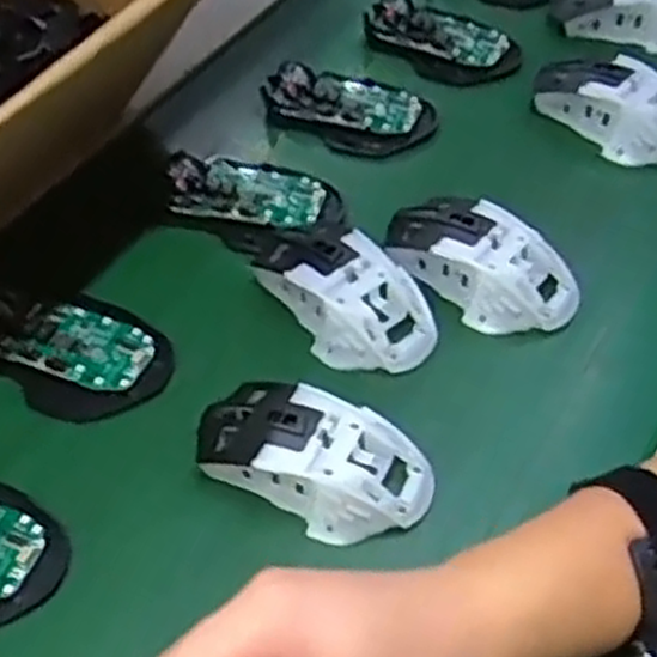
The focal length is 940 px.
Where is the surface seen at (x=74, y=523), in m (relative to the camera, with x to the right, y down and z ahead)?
(-0.119, 0.092, 0.440)

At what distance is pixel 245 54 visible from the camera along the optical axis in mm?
774

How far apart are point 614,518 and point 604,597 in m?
0.03

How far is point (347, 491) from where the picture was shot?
0.42m

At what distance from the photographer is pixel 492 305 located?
505mm

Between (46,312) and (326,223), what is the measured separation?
16.7 centimetres

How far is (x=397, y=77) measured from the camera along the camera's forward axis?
65.8 cm

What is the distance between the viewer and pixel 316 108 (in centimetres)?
62.5

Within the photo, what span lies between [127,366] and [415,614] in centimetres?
23.1

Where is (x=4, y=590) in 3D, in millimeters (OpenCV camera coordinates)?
(-144, 117, 415)

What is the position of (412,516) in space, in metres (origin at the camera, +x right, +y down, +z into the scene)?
(0.040, 0.089, 0.435)

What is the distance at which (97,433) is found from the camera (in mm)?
471

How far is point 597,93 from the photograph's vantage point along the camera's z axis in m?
0.60

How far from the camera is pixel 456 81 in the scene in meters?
0.66

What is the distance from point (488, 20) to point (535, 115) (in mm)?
105

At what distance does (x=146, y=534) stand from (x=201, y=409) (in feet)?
0.23

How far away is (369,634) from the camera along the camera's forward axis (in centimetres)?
31.4
